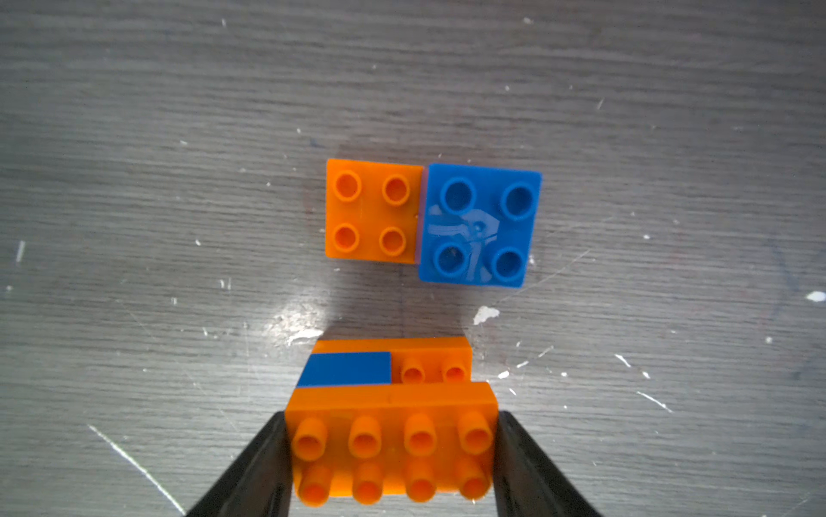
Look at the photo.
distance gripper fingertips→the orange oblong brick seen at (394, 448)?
1 cm
